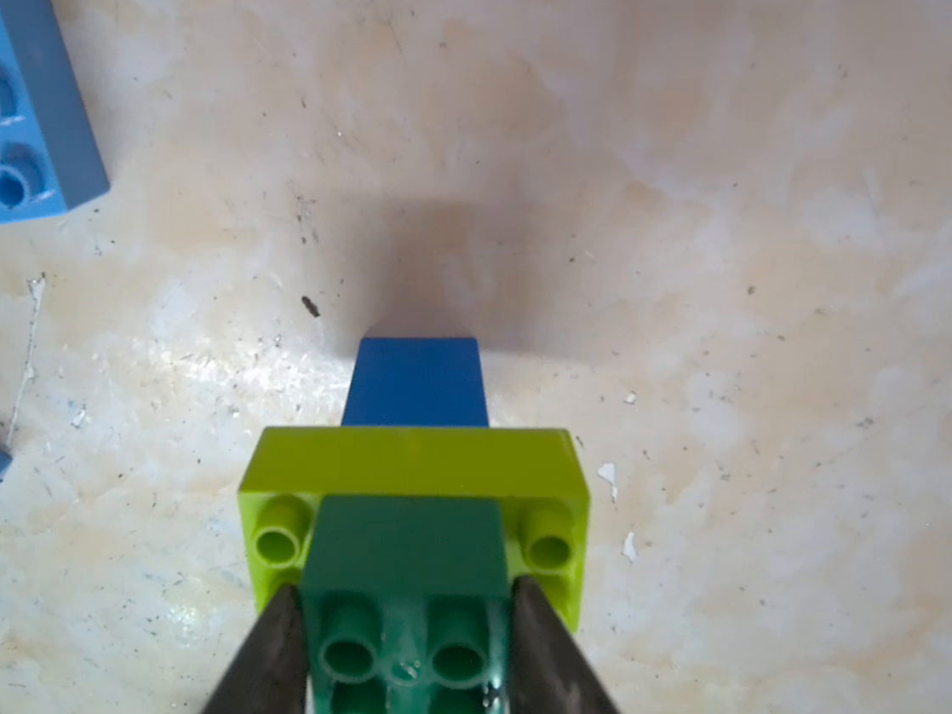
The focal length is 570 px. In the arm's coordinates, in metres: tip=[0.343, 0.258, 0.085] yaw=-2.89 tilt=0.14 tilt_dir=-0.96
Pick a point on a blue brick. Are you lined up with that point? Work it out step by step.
Blue brick: pixel (416, 382)
Going straight down, the gripper lands at: (407, 615)
Offset right in the image ≈ 0.000 m
Offset up in the image ≈ 0.015 m
Image right, in the arm's axes = (cos(yaw), sin(yaw)) = (cos(-2.89), sin(-2.89)) = (-0.969, -0.249)
Image up, in the arm's axes = (-sin(yaw), cos(yaw)) = (0.249, -0.969)
Move = offset right * image right + offset up * image up = 0.000 * (-0.969, -0.249) + 0.015 * (0.249, -0.969) = (0.004, -0.015) m
Target = tip + move = (0.343, 0.258) + (0.004, -0.015) = (0.347, 0.243) m
Length of the move = sqrt(0.004^2 + (-0.015)^2) = 0.016 m
Lined up (within 0.02 m)? 0.016 < 0.02, so yes
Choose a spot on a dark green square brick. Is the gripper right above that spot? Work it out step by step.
Dark green square brick: pixel (408, 583)
Going straight down, the gripper lands at: (407, 615)
Offset right in the image ≈ 0.000 m
Offset up in the image ≈ 0.013 m
Image right, in the arm's axes = (cos(yaw), sin(yaw)) = (cos(-2.89), sin(-2.89)) = (-0.969, -0.249)
Image up, in the arm's axes = (-sin(yaw), cos(yaw)) = (0.249, -0.969)
Move = offset right * image right + offset up * image up = 0.000 * (-0.969, -0.249) + 0.013 * (0.249, -0.969) = (0.003, -0.013) m
Target = tip + move = (0.343, 0.258) + (0.003, -0.013) = (0.346, 0.245) m
Length of the move = sqrt(0.003^2 + (-0.013)^2) = 0.013 m
Lined up (within 0.02 m)? 0.013 < 0.02, so yes
